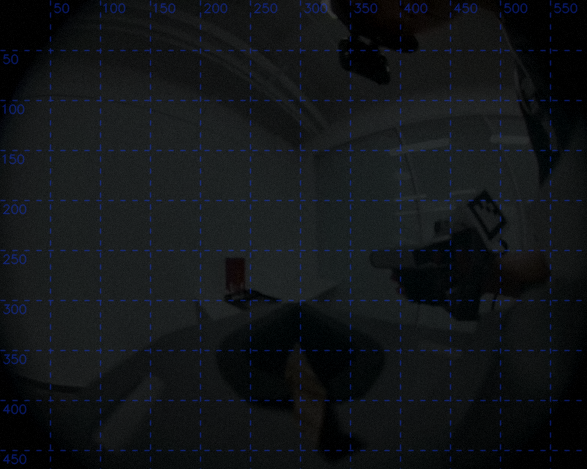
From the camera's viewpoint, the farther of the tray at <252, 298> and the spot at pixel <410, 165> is the spot at pixel <410, 165>.
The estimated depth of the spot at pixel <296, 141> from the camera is 1974 mm.
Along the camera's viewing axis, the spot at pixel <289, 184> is 1740 mm out.
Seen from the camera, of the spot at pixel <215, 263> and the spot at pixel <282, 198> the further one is the spot at pixel <282, 198>.
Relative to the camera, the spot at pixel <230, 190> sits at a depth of 1123 mm.
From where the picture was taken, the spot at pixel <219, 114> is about 1019 mm away.
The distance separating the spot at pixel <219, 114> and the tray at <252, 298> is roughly 1683 mm.
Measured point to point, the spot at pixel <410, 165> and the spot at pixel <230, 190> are 1698 mm apart.
